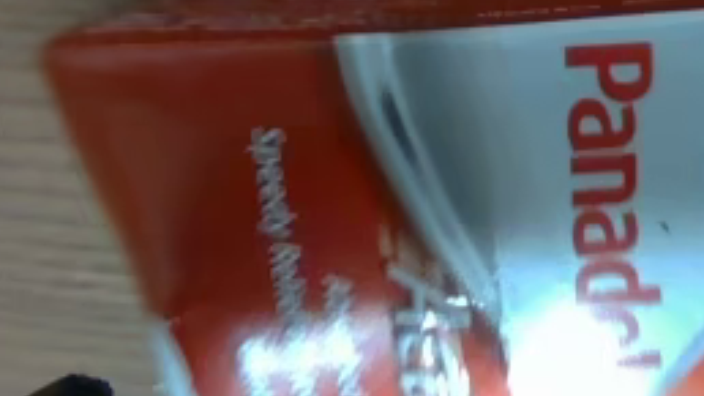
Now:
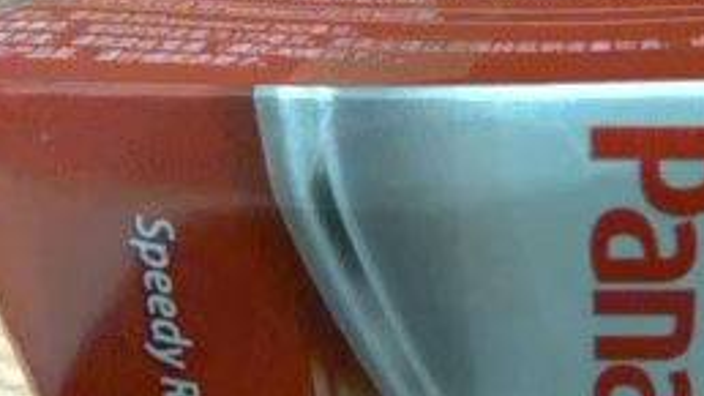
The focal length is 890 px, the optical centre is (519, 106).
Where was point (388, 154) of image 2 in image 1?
moved
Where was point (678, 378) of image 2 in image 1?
moved
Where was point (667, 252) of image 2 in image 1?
moved
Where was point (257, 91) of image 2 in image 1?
moved
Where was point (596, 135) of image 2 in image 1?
moved
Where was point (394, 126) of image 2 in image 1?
moved
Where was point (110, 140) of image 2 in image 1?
moved
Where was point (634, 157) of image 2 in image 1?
moved
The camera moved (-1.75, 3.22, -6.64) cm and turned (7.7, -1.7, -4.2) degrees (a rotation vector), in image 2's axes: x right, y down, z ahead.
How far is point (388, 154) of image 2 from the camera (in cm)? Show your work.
In image 1: it moved, so can't triangulate
Depth ≈ 5.3 cm
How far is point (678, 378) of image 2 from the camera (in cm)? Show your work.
In image 1: it moved, so can't triangulate
Depth ≈ 6.0 cm
